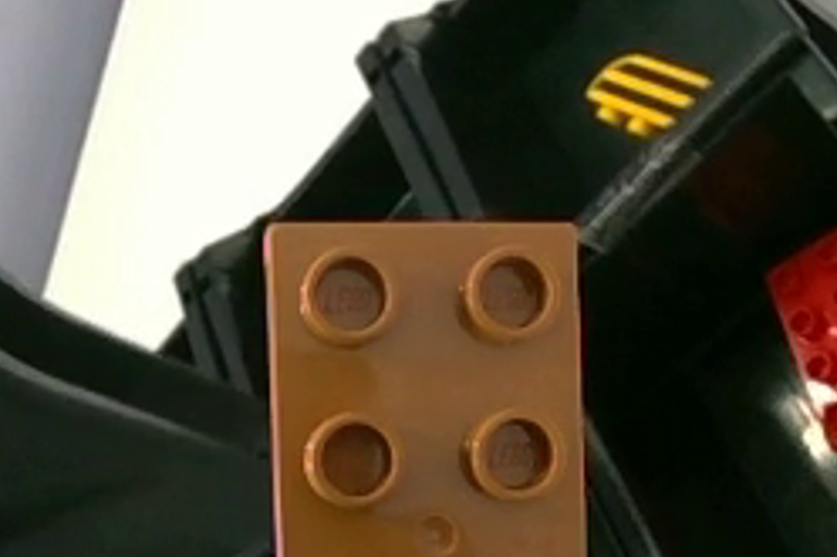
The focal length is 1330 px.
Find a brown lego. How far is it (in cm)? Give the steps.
Position in the image: (426, 339)
Edge pixels: (276, 541), (580, 530)
Span in pixels = sqrt((580 - 276)^2 + (541 - 530)^2) = 304 px
Actual span: about 3.0 cm
Distance from the camera = focal length * actual span / span in pixels = 1330 * 3.0 / 304 = 13.1 cm
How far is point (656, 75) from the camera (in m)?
0.442
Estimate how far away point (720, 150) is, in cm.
37.1
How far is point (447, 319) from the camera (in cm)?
13.2
